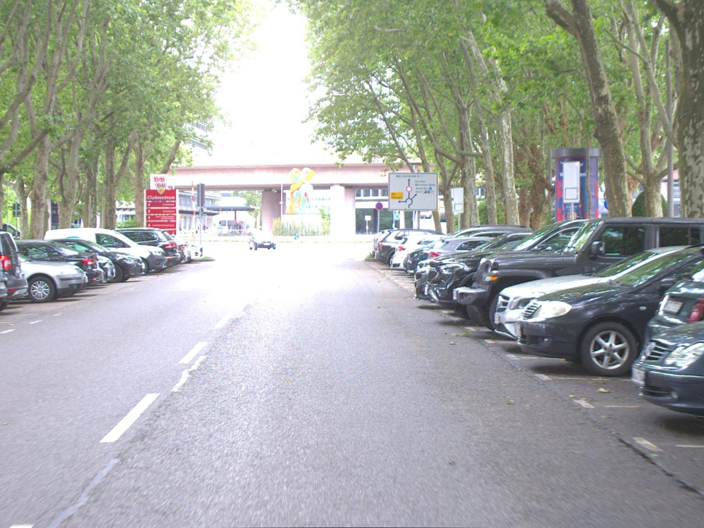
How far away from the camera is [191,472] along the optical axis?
32.1 ft

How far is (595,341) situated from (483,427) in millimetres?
4436

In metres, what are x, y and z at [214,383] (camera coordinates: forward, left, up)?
(15.17, 1.39, -1.19)

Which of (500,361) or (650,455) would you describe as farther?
(500,361)

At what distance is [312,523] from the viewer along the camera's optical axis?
815 centimetres

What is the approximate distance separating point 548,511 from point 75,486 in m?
2.84

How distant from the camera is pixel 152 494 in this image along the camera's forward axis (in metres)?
8.92

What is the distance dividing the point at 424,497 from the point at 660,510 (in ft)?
4.47

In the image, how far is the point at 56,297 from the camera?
34223mm

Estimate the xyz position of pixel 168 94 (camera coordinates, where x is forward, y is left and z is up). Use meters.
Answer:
(70.88, 8.65, 7.90)

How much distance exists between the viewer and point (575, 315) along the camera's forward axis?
16.4 m

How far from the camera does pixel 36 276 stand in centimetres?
3236

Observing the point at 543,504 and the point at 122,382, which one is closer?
the point at 543,504

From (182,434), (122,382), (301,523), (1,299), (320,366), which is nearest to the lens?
(301,523)

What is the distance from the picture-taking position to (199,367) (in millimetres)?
16959

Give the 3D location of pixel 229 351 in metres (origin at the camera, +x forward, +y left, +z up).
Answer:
(19.09, 1.56, -1.10)

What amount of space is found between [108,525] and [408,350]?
1180 centimetres

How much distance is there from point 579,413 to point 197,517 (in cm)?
578

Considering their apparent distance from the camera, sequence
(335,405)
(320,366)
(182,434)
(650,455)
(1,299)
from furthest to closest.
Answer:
(1,299) > (320,366) > (335,405) > (182,434) > (650,455)

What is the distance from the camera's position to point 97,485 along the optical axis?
30.0 ft

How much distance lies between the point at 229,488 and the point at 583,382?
766 cm

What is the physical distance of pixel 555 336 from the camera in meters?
16.4

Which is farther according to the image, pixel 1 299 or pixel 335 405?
pixel 1 299
